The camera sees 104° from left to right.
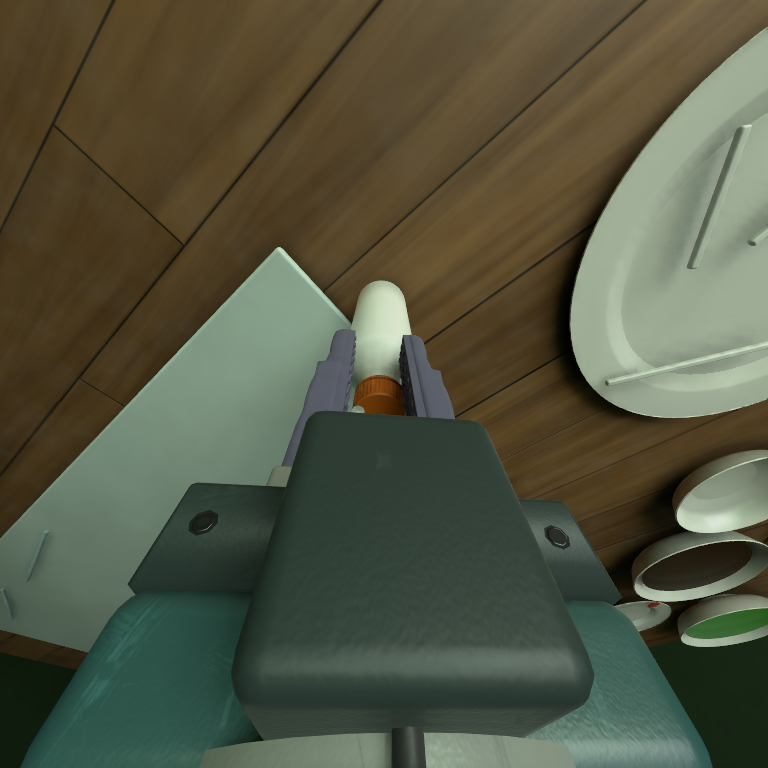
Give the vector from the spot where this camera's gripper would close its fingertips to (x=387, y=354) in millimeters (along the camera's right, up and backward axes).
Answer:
(5, -4, -9)

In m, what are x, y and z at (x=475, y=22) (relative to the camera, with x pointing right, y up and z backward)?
(0.062, 0.244, -0.202)

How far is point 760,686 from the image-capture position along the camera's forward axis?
1745mm

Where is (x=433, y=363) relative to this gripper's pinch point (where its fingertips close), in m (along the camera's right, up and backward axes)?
(0.060, 0.002, -0.175)

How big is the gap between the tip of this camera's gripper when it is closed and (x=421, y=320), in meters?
0.160

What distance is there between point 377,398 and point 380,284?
162mm

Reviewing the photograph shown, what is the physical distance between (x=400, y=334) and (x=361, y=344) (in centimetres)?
2.7

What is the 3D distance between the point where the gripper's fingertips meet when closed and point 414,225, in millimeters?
159

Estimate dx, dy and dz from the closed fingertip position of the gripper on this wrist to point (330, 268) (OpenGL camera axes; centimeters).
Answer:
(-4.8, 8.9, -11.8)

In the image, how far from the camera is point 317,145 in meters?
0.236

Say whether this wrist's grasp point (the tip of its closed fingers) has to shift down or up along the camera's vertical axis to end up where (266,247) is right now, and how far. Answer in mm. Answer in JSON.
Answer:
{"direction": "up", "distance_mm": 104}

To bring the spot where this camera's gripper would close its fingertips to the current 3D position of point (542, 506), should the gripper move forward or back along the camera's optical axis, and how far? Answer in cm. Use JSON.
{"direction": "back", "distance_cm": 10.3}

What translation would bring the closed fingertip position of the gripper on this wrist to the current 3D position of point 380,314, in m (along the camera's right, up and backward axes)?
(0.001, 0.027, -0.042)

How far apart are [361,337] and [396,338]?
0.071ft

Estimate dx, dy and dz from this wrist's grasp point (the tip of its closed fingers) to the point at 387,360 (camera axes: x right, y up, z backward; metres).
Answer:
(0.005, -0.008, -0.007)

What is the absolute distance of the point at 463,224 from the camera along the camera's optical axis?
267 mm

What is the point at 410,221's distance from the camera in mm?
265

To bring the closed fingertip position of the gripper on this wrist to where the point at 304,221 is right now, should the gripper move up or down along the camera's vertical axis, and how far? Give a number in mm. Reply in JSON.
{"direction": "up", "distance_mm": 122}

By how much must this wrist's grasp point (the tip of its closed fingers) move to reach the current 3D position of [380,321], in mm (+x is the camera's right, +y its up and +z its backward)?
(1, 20, -31)

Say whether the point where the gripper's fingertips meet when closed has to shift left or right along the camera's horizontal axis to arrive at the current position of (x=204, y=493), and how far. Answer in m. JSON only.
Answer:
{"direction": "left", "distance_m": 0.032}
